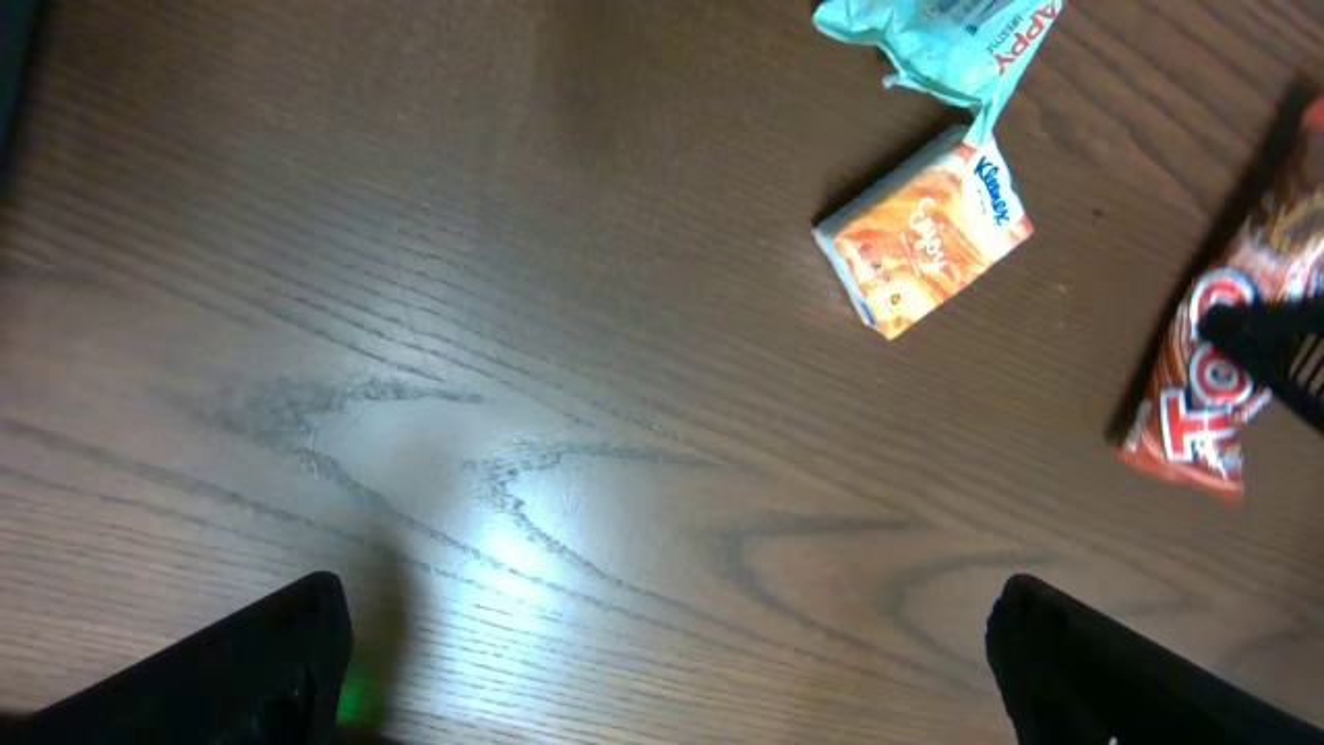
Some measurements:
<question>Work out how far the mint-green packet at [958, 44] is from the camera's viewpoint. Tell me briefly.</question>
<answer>The distance from the camera to the mint-green packet at [958, 44] is 9.1 inches.</answer>
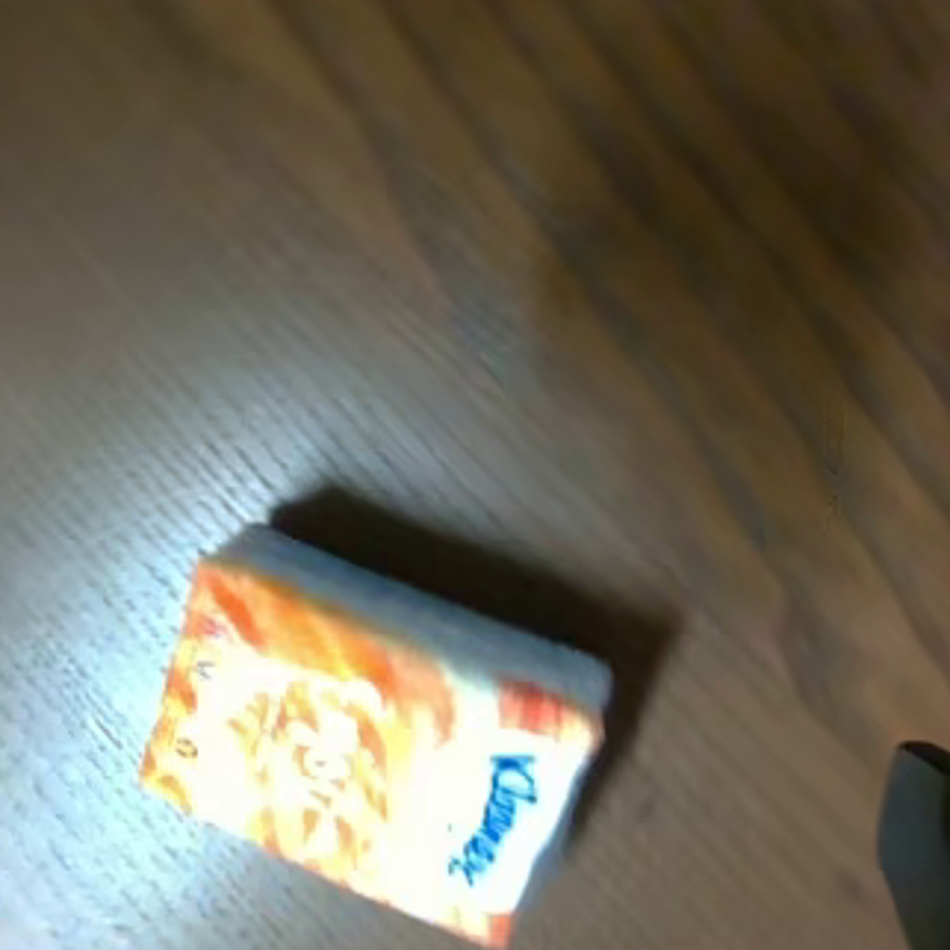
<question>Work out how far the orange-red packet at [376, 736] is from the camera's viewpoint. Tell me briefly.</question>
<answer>The distance from the camera to the orange-red packet at [376, 736] is 6.4 inches.</answer>
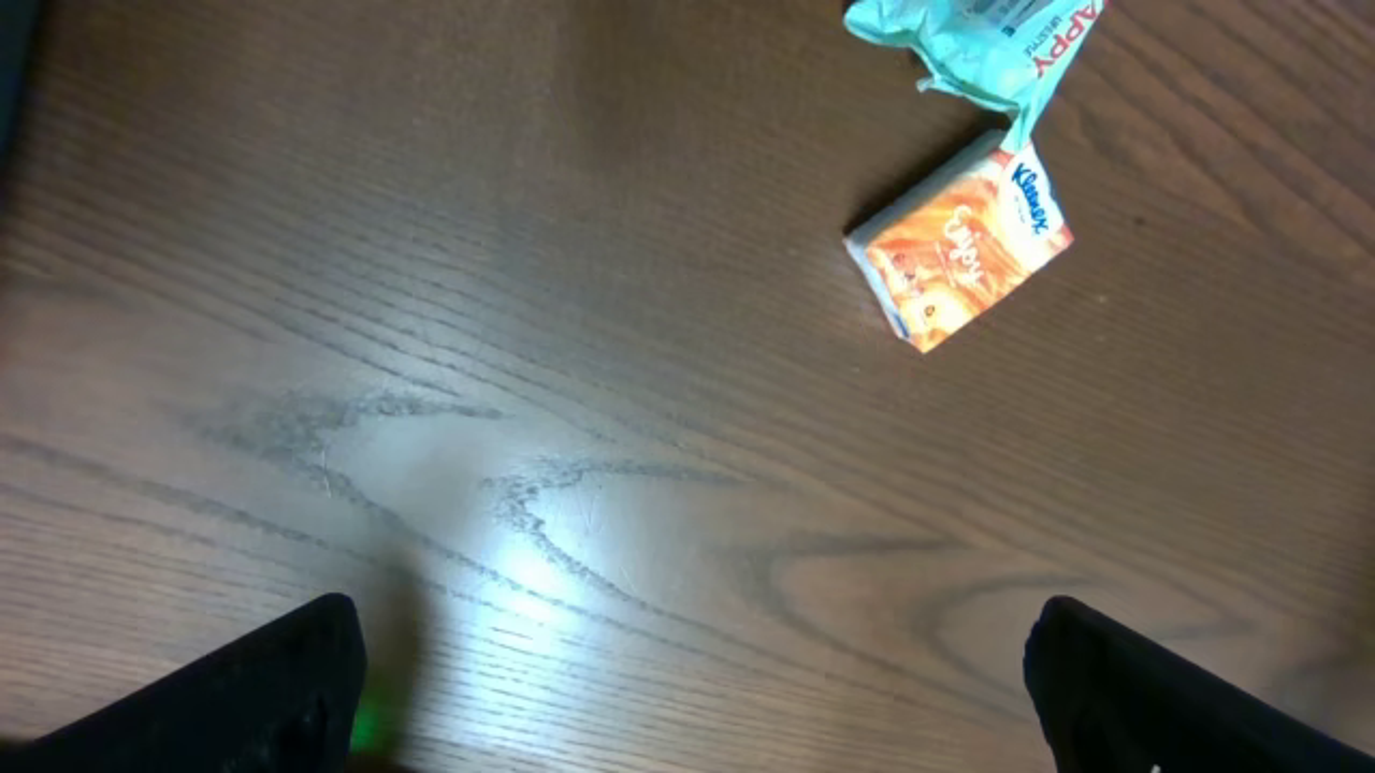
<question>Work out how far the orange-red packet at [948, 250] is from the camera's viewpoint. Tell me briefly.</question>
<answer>The distance from the camera to the orange-red packet at [948, 250] is 10.2 inches.</answer>
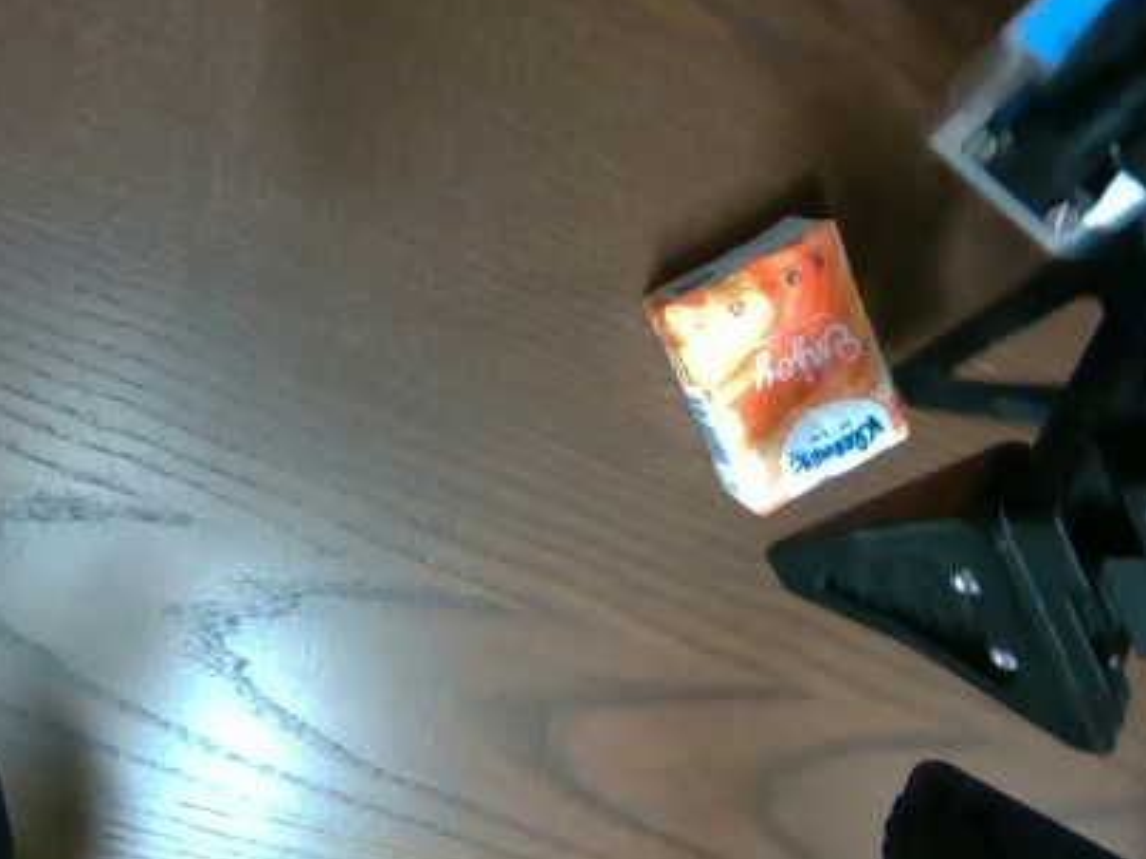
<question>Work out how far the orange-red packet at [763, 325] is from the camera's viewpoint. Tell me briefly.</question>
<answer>The distance from the camera to the orange-red packet at [763, 325] is 10.2 inches.</answer>
